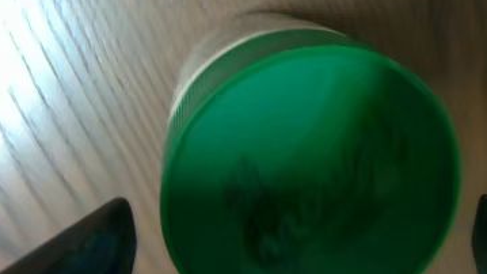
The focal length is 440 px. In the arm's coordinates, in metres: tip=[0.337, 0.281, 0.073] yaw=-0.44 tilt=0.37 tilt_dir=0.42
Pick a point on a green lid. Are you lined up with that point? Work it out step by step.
Green lid: at (309, 182)
Going straight down, the gripper lands at: (296, 235)
Error right in the image ~ 0.003 m
Error up in the image ~ 0.012 m
Image right, in the arm's axes = (cos(yaw), sin(yaw)) = (cos(-0.44), sin(-0.44)) = (0.905, -0.426)
Image up, in the arm's axes = (-sin(yaw), cos(yaw)) = (0.426, 0.905)
Move = error right * image right + error up * image up = 0.003 * (0.905, -0.426) + 0.012 * (0.426, 0.905) = (0.008, 0.010) m
Target = tip + move = (0.337, 0.281) + (0.008, 0.010) = (0.345, 0.291) m
Distance to move = sqrt(0.008**2 + 0.010**2) = 0.013 m
Lined up (within 0.02 m)? 0.013 < 0.02, so yes
